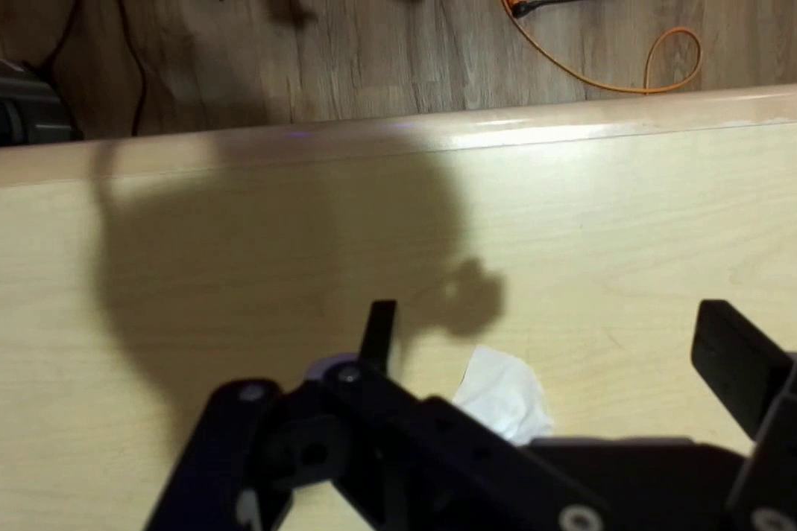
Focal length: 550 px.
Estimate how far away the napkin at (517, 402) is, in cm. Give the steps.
Physical span ≈ 8.4 cm
Edges: (466, 368), (553, 426)
Span in pixels = √((553 − 466)² + (426 − 368)²) = 105 px
Depth = focal length × physical span ÷ span in pixels = 550 × 8.4 ÷ 105 = 44.0 cm
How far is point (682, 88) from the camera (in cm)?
121.9
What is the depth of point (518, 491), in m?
0.07
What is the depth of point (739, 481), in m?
0.08
